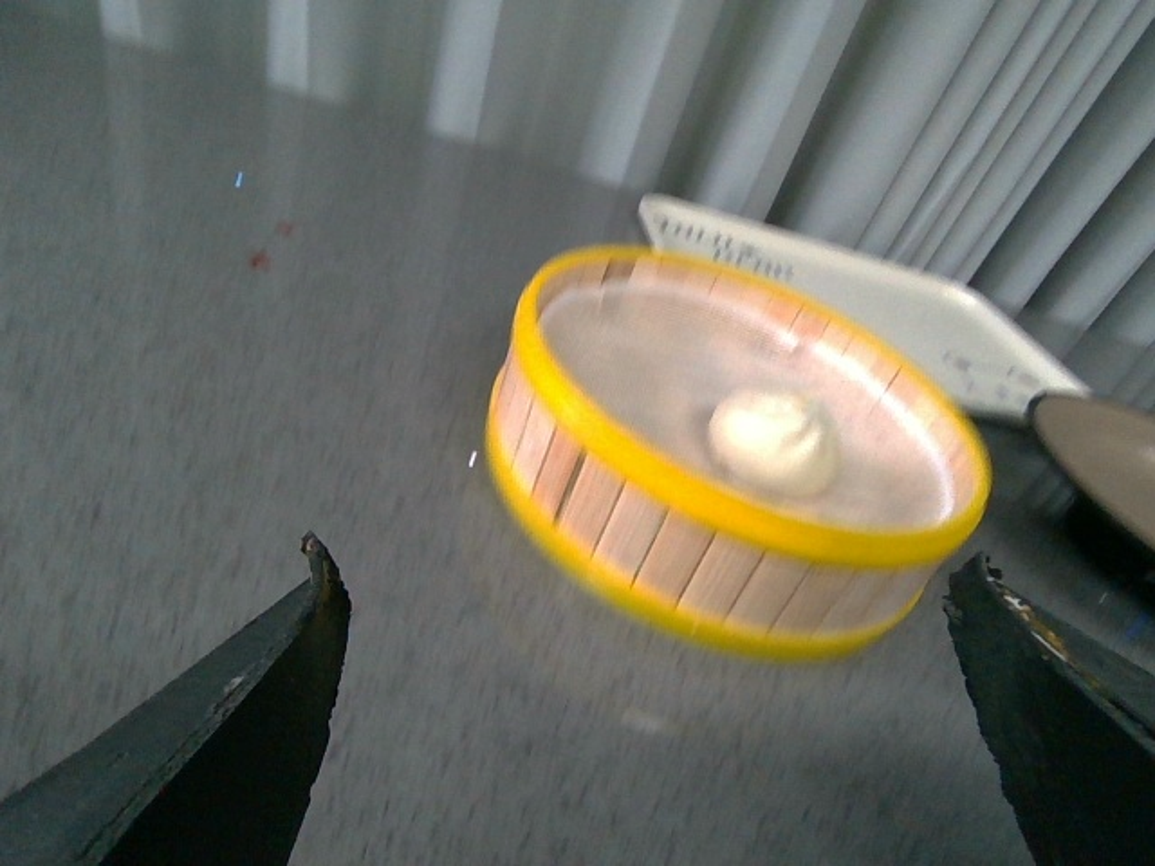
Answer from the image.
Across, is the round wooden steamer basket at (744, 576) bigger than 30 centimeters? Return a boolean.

false

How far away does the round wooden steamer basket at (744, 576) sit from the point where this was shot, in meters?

0.248 meters, roughly.

